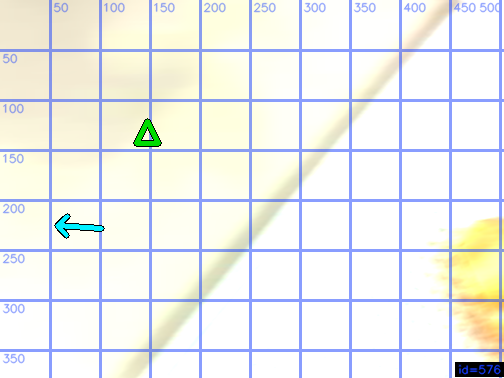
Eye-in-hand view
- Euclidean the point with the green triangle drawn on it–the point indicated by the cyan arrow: 53mm
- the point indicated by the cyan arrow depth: 256mm
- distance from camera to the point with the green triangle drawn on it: 269mm
